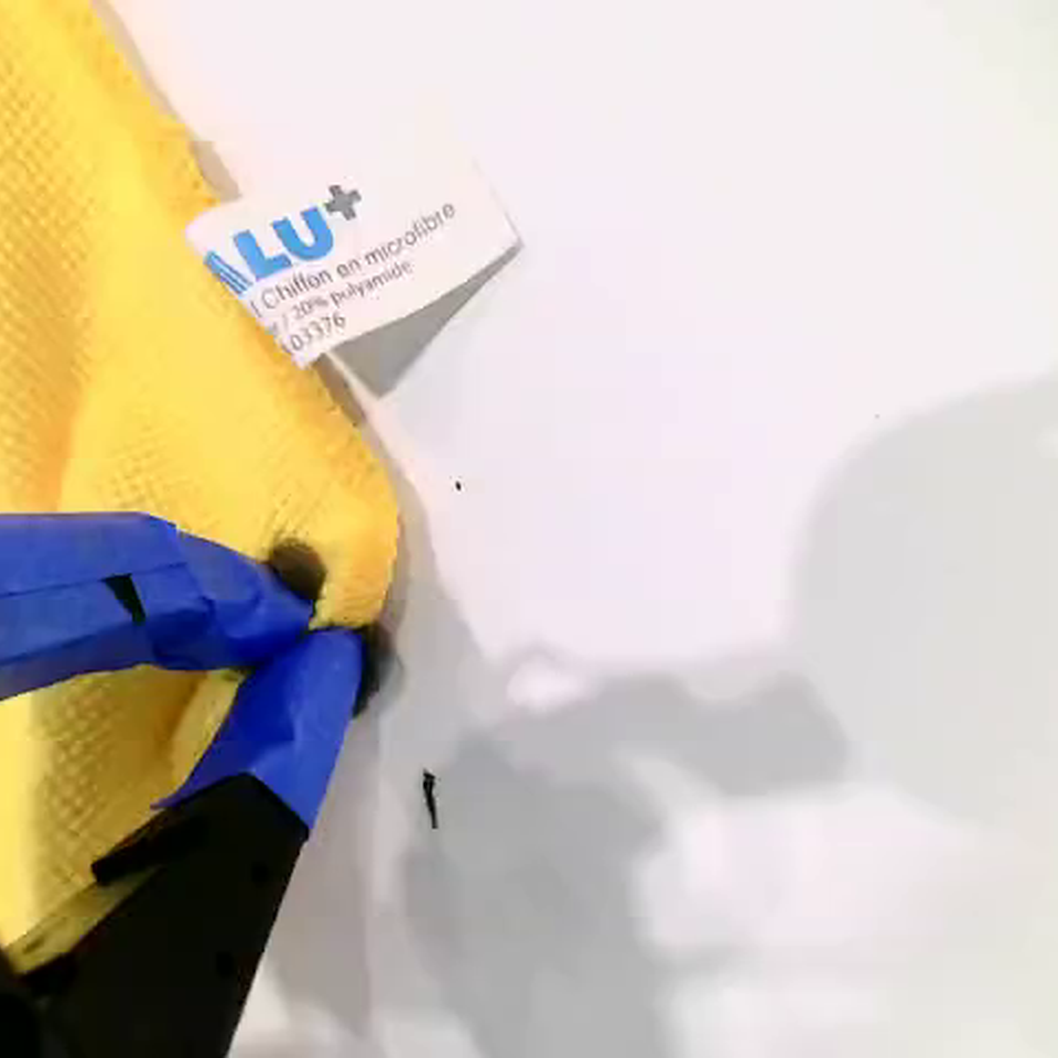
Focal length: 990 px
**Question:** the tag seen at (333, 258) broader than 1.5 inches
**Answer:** No

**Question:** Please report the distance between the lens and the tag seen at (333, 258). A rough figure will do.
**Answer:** 15 centimetres

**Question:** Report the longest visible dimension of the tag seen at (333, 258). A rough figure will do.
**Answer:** 4 centimetres

